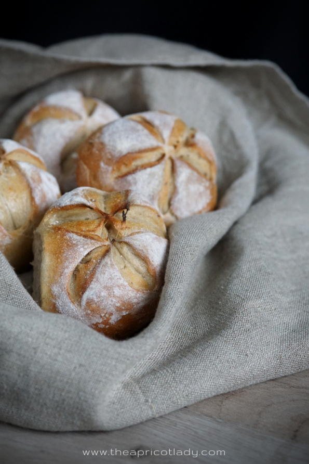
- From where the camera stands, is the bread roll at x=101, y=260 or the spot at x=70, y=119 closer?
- The bread roll at x=101, y=260.
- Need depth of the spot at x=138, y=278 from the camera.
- 0.383 m.
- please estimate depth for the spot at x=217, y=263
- 0.447 m.
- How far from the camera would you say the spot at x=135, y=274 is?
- 0.382 m.
